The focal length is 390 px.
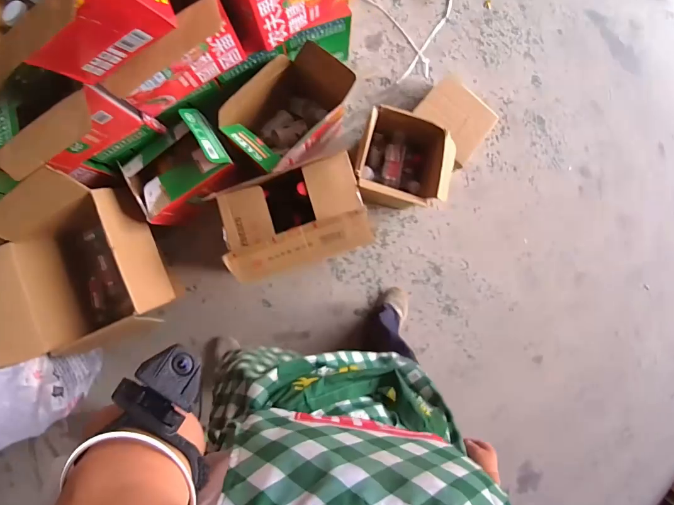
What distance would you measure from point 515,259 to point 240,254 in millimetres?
938

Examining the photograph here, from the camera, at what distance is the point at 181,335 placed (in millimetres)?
1253

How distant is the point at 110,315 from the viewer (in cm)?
118.4

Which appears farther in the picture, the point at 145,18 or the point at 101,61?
the point at 101,61

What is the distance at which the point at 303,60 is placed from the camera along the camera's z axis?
3.091 ft

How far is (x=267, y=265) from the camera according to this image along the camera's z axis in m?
0.93

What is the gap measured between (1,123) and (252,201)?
2.098ft

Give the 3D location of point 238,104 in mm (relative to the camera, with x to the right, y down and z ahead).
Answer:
(-246, -385, 927)

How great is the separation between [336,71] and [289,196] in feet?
1.14

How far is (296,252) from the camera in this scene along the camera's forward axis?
3.011 feet

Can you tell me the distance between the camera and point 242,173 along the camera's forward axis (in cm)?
95.7

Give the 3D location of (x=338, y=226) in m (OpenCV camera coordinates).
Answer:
(0.004, -0.060, 0.889)

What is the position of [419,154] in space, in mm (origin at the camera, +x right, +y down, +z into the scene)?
(252, -294, 1129)

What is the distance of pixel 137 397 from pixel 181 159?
1.05m

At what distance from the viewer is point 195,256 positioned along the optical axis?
122.9cm

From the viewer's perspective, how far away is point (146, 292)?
93.2 cm

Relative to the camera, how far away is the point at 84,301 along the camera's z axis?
114.5 centimetres

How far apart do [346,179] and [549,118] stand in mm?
927

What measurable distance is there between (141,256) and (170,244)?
0.26 metres
